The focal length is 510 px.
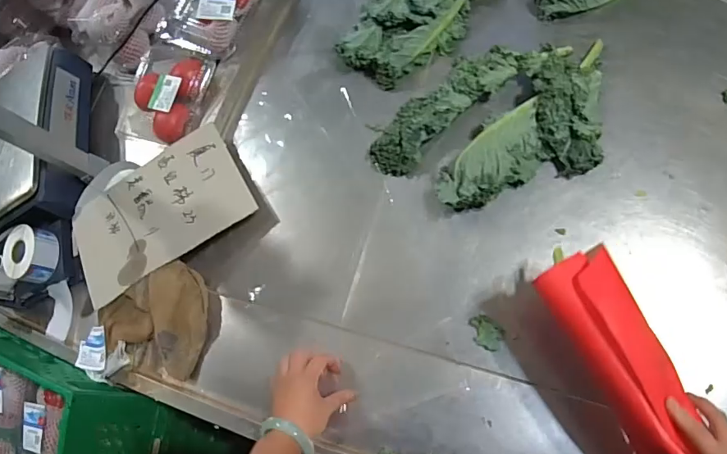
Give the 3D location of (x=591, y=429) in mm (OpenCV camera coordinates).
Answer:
(325, 278, 621)

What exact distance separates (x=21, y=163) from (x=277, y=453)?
630 millimetres

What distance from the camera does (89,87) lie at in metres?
0.873

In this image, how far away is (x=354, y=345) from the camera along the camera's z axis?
2.117ft

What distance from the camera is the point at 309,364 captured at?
0.597 m

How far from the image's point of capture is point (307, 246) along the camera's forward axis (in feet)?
2.341

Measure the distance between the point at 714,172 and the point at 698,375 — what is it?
307mm

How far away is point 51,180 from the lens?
71.1 cm

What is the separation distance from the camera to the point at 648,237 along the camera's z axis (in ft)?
1.980

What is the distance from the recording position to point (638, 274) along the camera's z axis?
0.593m

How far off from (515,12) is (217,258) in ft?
1.994

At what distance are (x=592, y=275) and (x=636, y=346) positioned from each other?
0.082 meters

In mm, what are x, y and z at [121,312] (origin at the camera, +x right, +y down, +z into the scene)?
(-352, 107, 665)

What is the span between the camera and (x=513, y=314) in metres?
0.615

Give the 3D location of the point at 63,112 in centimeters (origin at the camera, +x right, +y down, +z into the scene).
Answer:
(-53.1, -23.5, 77.4)

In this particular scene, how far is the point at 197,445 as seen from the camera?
2.651 ft
